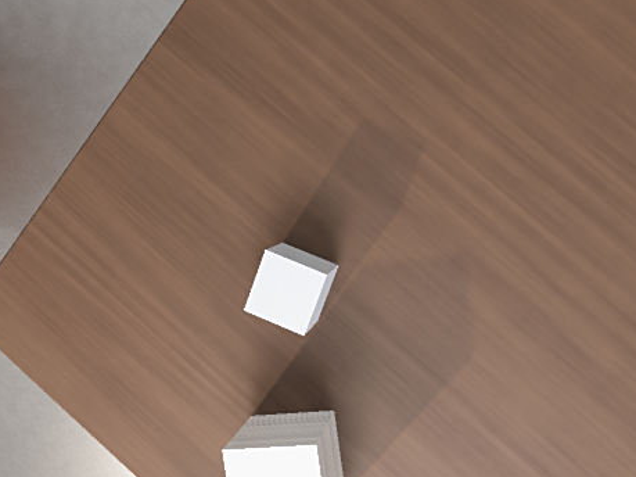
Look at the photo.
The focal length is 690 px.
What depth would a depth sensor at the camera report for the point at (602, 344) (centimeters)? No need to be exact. ~40 cm.
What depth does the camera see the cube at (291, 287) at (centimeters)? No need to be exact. ~39 cm.
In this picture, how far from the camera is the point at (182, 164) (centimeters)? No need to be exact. ~44 cm.
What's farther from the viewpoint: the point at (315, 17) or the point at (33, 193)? The point at (33, 193).
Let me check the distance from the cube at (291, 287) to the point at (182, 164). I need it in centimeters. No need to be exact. ~11 cm.
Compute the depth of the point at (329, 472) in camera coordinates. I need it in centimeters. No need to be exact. ~40 cm.
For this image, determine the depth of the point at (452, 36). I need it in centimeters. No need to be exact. ~40 cm.
